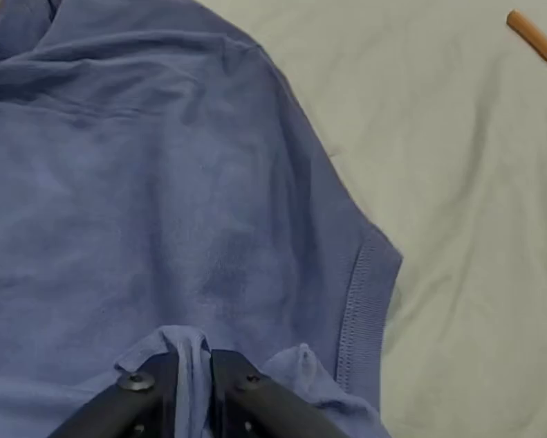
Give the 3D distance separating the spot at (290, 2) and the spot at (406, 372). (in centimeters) 29.6 cm
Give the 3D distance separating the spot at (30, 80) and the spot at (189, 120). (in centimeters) 10.7 cm
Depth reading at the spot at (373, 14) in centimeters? 31.5 cm
